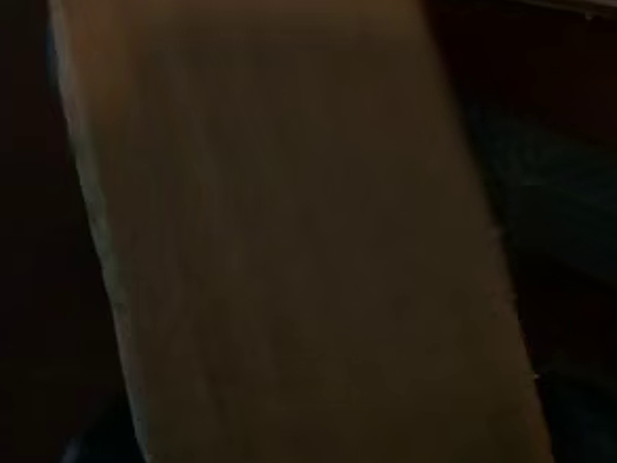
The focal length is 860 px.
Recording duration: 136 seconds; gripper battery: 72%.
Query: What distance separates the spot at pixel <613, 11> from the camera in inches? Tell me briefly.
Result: Estimated at 7.8 in.
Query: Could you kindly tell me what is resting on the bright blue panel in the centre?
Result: The panel in the centre is actually dark brown rather than bright blue, and nothing is clearly visible resting on it.
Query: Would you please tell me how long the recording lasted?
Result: 136 seconds.
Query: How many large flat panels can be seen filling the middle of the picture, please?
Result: There is one large flat panel in the middle of the picture.
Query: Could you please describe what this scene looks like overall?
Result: The scene is very dimly lit, and a flat brown panel, possibly wood or cardboard, fills most of the view. Its left edge looks paler and slightly rough. The surroundings are nearly black, with a hint of a dark grey-green surface on the right.
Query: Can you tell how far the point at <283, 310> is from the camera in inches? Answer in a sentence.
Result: The point at <283, 310> sits about 3.1 in away.
